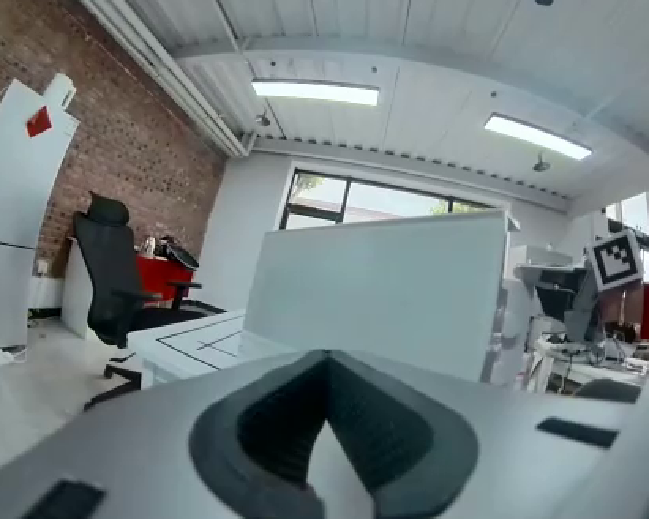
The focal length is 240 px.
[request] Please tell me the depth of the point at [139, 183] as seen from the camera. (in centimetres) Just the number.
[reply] 207.1
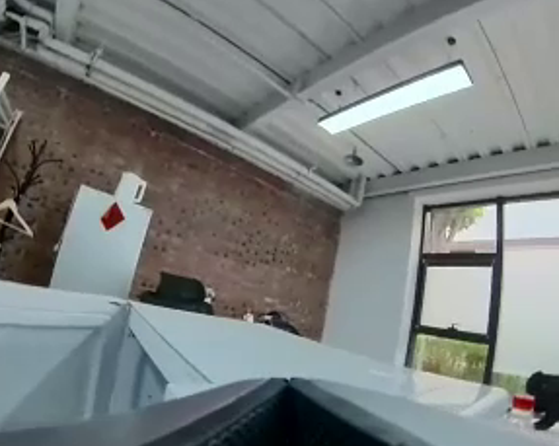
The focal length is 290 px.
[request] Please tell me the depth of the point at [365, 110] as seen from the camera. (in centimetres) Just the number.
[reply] 197.9
